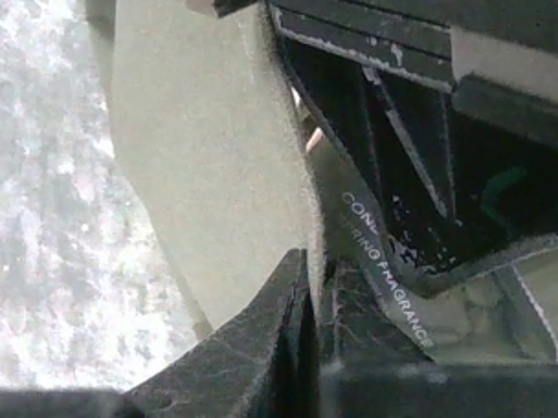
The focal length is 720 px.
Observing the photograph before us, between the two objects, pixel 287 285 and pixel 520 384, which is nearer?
pixel 520 384

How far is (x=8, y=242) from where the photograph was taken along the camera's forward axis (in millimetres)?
400

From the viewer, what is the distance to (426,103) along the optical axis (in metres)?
0.13

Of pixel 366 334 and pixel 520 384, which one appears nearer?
pixel 520 384

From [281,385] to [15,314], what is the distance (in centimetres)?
34.9

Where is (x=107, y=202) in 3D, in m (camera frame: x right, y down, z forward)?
(-0.094, -0.004, 0.411)

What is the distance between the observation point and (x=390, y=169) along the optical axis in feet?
0.49

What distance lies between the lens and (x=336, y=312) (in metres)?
0.11

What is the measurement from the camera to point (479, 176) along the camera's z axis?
131mm

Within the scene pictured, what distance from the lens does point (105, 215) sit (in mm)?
410

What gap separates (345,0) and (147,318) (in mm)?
338

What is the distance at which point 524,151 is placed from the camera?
12.0 centimetres

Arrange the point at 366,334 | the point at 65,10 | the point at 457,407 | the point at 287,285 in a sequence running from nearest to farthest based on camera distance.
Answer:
the point at 457,407 < the point at 366,334 < the point at 287,285 < the point at 65,10

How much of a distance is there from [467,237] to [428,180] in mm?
14

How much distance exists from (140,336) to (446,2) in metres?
0.36

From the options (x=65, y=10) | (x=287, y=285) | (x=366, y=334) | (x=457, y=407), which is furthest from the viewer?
(x=65, y=10)

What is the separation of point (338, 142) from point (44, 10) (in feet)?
1.04

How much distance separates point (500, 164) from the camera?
12.6 cm

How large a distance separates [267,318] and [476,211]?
5.3 centimetres

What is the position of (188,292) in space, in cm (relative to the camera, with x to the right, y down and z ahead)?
(-5.0, 4.6, 41.1)

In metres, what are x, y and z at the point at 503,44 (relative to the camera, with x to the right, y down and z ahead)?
(0.024, -0.018, 0.074)

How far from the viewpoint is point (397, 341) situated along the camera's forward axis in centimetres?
9.4
